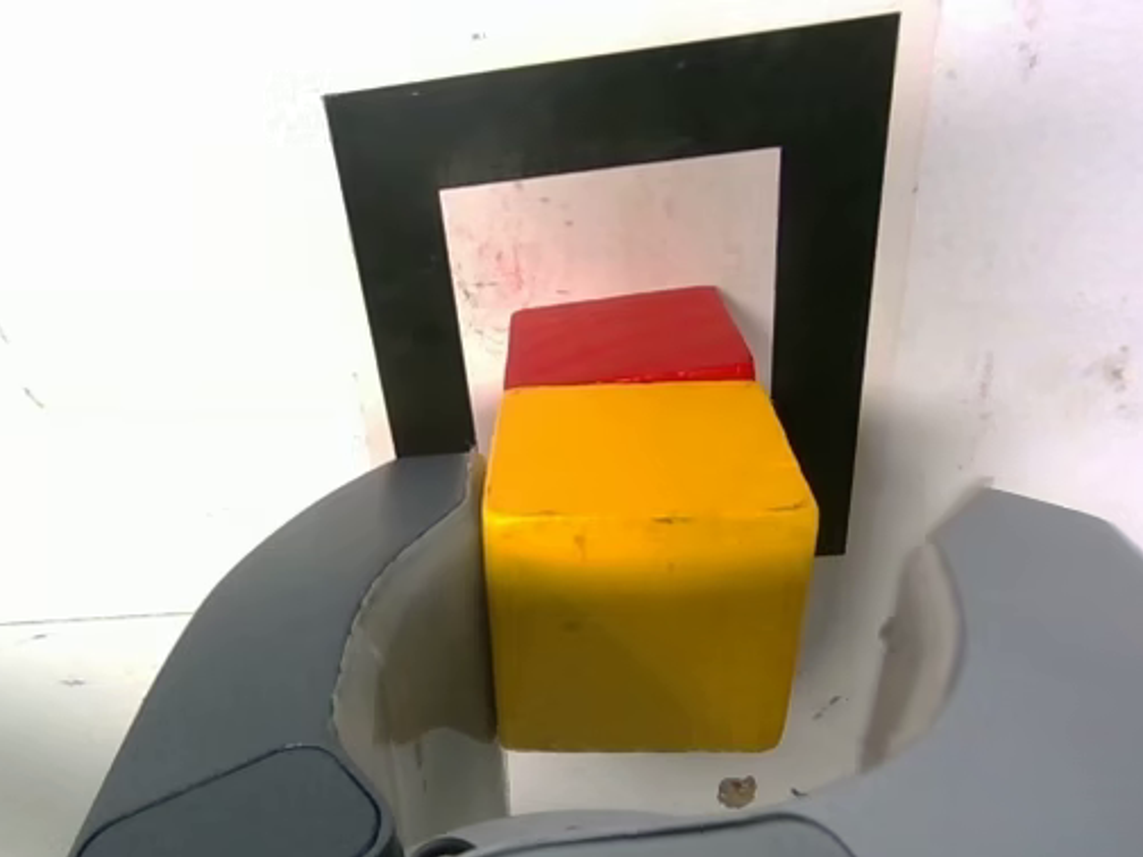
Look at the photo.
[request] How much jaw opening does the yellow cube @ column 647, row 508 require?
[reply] ~3.9cm
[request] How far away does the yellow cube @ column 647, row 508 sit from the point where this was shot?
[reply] ~10.6cm
